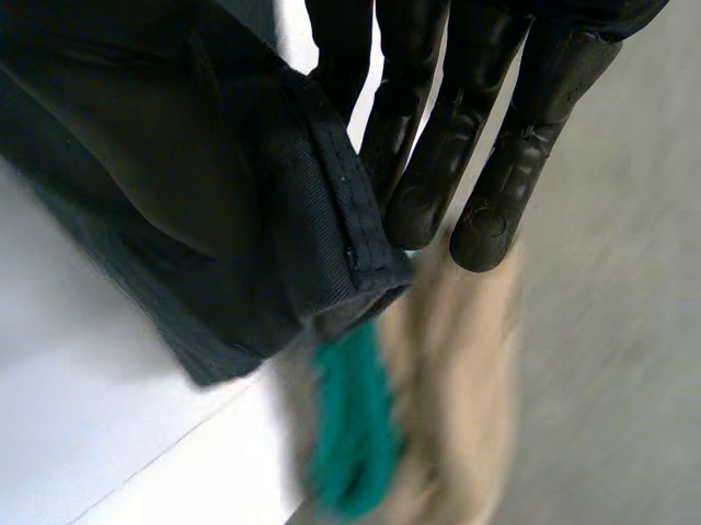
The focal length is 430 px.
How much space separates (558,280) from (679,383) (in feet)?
0.711

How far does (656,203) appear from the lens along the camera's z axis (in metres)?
0.560

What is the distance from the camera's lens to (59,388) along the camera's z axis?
205 millimetres

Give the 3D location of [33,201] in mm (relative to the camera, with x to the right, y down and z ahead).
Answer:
(-138, -25, 188)

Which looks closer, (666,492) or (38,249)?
(38,249)

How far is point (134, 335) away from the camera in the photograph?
9.12 inches

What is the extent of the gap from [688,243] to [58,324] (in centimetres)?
68.2

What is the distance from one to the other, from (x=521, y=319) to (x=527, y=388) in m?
0.128

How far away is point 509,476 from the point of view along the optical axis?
802mm

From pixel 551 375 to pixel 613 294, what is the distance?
0.170m

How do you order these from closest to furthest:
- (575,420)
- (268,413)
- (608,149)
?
(268,413), (608,149), (575,420)

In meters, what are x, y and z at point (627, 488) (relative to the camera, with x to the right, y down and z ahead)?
(0.457, 0.374, 0.696)

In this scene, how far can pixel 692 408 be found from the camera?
0.612 m

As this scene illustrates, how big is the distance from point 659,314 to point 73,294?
0.693 meters

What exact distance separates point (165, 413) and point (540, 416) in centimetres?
67.5

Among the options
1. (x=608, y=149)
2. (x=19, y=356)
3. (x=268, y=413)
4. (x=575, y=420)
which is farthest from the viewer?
(x=575, y=420)

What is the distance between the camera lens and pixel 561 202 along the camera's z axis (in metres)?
0.617

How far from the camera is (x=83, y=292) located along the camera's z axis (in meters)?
0.209

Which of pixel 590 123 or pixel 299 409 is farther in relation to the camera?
pixel 590 123

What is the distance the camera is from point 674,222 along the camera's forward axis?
556mm

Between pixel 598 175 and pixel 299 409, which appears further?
pixel 598 175

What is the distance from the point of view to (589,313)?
2.109 feet

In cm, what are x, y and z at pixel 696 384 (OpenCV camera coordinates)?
(49.1, 17.7, 60.1)
